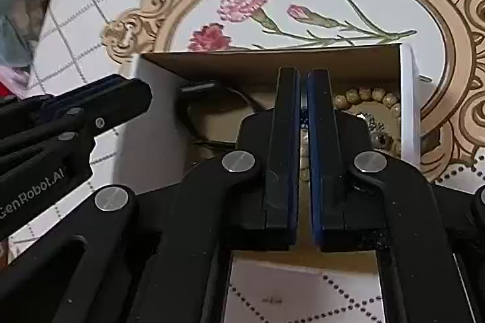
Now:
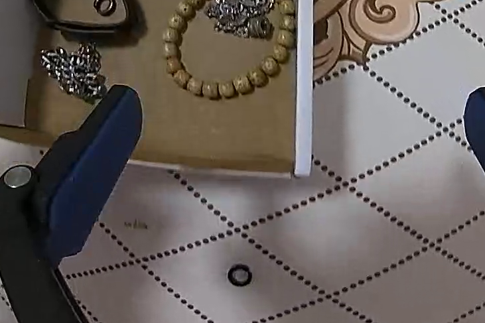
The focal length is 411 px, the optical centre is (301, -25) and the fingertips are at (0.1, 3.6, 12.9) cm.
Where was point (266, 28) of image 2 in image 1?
[385, 141]
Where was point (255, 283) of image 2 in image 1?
out of view
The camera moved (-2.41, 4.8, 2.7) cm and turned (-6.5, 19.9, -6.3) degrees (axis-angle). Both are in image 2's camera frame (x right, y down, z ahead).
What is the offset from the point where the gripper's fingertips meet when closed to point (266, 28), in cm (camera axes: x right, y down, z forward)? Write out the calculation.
Same point in image 1: (385, 141)
Lens distortion: too large to triangulate
Depth ≈ 22.9 cm
Right of the camera = (x - centre x) · depth / focal length = (266 - 301) · 22.9 / 411 = -2.0 cm
Down from the camera = (y - centre y) · depth / focal length = (28 - (-25)) · 22.9 / 411 = 3.0 cm
From the fingertips = (right, down, depth) - fingertips = (-2.0, 3.0, 22.9) - (0.1, 3.6, 12.9) = (-2.1, -0.6, 10.0) cm
Between the fingers? no
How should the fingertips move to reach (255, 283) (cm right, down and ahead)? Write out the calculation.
Same point in image 1: out of view, so can't triangulate
Depth ≈ 17.5 cm
Right of the camera ≈ -2.5 cm
Down from the camera ≈ 16.7 cm
From the fingertips = (right, down, depth) - fingertips = (-2.5, 16.7, 17.5) - (0.1, 3.6, 12.9) = (-2.6, 13.1, 4.6) cm
Between the fingers? no
